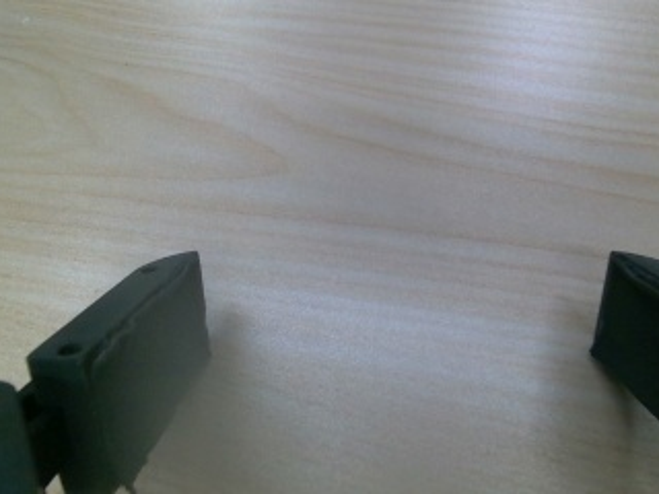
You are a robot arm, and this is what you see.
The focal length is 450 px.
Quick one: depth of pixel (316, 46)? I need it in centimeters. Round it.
About 15 cm.
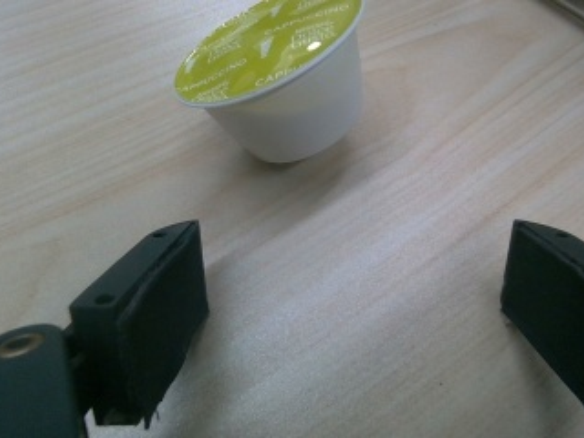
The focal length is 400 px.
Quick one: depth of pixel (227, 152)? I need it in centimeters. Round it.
About 13 cm.
